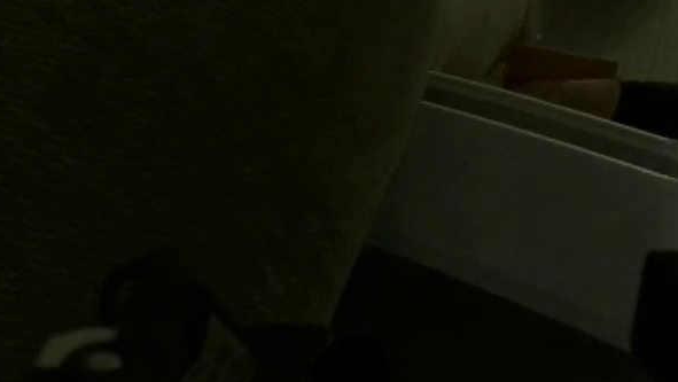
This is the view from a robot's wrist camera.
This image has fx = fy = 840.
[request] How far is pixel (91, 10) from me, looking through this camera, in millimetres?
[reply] Around 241 mm
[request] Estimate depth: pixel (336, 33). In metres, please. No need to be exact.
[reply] Around 0.31 m
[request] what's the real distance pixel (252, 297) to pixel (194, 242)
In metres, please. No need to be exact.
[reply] Around 0.03 m
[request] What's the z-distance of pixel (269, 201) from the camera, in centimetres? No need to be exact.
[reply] Around 28 cm
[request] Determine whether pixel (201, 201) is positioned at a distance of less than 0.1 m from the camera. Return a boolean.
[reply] False
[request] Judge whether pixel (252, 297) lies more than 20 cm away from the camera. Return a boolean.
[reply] True
